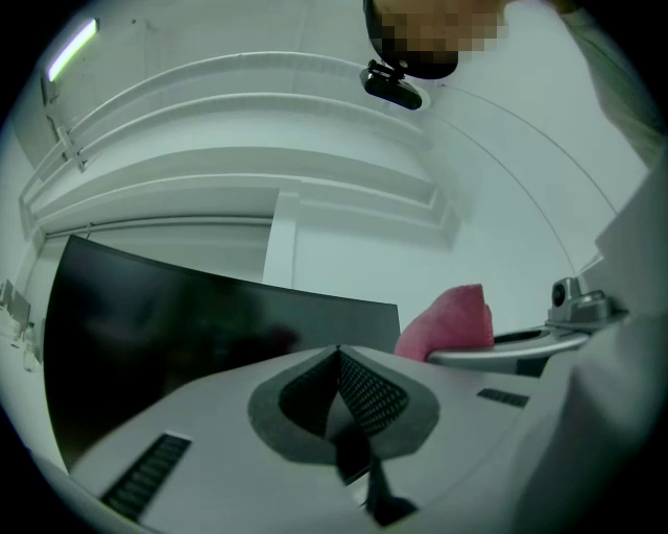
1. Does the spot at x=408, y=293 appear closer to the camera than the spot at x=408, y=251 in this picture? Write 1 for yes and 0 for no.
1
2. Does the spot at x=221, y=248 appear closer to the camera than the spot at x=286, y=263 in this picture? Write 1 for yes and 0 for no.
0
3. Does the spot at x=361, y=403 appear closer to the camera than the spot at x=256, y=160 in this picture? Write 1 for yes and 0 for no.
1
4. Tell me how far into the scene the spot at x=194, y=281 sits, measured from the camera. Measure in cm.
13.7 centimeters
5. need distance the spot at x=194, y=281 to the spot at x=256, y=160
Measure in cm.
82.3 centimeters
